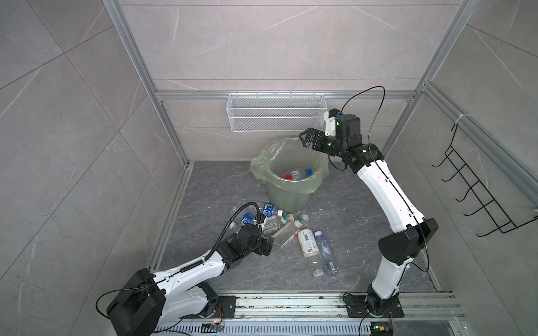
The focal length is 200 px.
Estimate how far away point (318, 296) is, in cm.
78.7
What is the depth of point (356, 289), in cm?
79.5
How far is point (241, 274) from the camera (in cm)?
83.0
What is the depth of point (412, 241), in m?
0.449
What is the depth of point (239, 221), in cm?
93.6
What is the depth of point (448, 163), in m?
0.792
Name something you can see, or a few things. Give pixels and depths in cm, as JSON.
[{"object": "black wire hook rack", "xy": [452, 155], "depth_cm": 77.0}]
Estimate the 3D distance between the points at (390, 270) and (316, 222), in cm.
43.3
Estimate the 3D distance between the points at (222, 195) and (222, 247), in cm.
48.9
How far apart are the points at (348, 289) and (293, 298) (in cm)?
21.5
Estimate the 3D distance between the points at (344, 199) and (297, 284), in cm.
48.0
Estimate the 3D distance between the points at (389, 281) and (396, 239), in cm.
19.1
